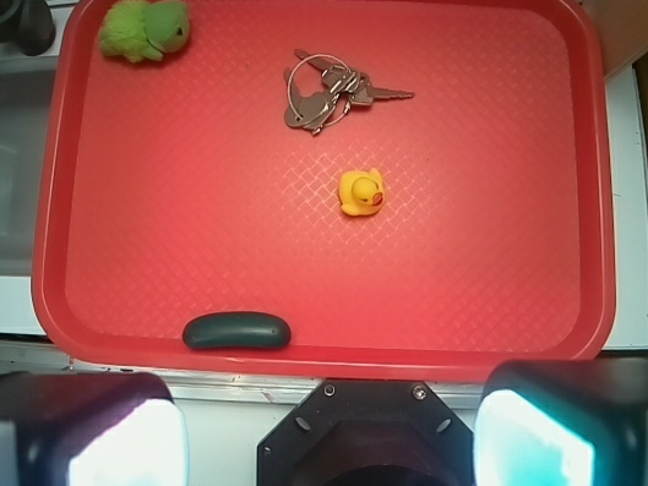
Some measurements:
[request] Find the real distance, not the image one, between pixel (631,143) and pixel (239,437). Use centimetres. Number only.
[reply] 37.8
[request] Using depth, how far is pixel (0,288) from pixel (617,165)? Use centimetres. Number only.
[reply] 50.2
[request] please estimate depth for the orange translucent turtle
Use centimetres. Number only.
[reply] Not in frame
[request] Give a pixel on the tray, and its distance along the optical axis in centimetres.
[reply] (578,200), 29.9 centimeters
